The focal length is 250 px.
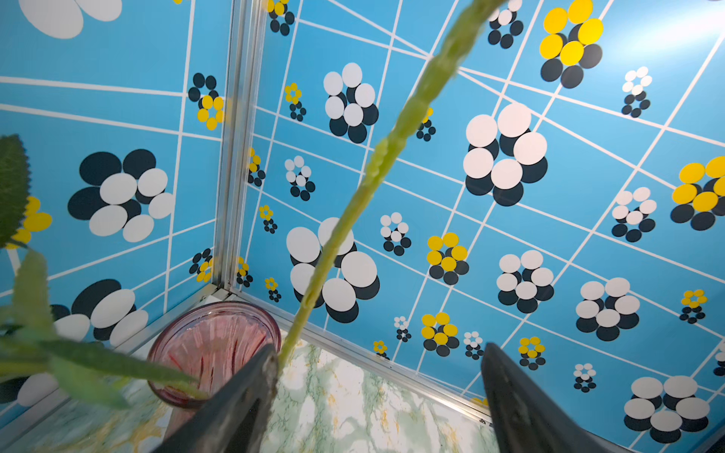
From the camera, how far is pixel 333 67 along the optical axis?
427 millimetres

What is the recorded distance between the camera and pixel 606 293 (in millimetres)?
433

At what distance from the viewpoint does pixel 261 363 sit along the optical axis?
0.273 ft

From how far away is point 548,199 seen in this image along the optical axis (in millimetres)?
410

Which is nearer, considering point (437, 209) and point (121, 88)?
point (121, 88)

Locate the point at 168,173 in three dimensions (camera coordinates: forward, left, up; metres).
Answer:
(0.405, 0.330, 0.059)

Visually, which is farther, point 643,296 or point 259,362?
point 643,296

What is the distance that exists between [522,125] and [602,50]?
0.124 m

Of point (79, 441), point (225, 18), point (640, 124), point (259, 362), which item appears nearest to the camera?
point (259, 362)

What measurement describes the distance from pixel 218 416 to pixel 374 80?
43.9 centimetres

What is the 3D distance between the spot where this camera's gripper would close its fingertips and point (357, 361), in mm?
471

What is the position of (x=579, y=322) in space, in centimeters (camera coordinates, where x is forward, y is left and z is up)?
(45.8, -36.9, -18.6)

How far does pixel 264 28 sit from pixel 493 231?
0.513m

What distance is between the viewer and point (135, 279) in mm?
418

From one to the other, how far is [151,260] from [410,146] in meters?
0.482

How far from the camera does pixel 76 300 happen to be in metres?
0.346

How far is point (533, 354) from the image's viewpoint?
49.6cm

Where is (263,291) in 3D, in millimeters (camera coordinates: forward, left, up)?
(606, 267, -176)

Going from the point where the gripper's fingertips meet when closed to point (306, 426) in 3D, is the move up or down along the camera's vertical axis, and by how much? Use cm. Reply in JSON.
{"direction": "down", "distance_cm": 25.0}

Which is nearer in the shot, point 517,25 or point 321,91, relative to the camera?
point 517,25

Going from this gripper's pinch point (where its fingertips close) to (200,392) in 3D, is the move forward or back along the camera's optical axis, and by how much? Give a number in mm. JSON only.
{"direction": "forward", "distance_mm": 95}

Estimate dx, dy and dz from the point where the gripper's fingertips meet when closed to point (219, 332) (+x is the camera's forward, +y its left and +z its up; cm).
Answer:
(15.2, 15.1, -5.9)

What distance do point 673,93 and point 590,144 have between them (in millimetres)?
104

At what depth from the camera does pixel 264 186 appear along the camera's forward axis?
0.525m

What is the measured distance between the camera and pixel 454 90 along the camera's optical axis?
15.67 inches

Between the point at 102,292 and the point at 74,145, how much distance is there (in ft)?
0.695

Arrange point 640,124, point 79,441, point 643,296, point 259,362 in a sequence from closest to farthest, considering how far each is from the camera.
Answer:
point 259,362 → point 79,441 → point 640,124 → point 643,296
